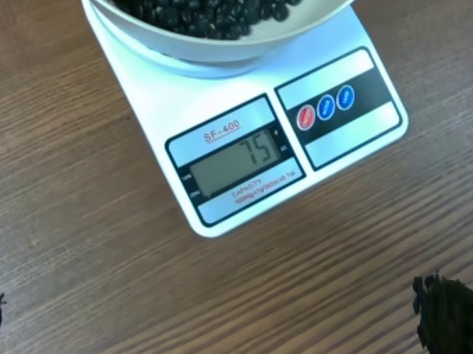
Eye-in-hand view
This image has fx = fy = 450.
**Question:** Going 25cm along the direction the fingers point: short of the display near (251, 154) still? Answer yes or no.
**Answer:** No

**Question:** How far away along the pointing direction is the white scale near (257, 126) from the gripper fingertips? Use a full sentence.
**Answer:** The approach-axis offset between the TCP and the white scale near (257, 126) is 17.2cm.

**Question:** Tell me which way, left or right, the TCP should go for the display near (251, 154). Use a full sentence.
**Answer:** Horizontally, the display near (251, 154) is offset from the gripper to the right.

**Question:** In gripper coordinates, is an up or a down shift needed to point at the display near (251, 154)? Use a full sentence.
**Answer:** In gripper coordinates, pointing straight at the display near (251, 154) requires the gripper to move down.

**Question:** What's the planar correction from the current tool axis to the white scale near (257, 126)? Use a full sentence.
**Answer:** In the end effector's frame, pointing the fingers straight at the white scale near (257, 126) calls for a shift of 2.2cm right and 3.8cm down.

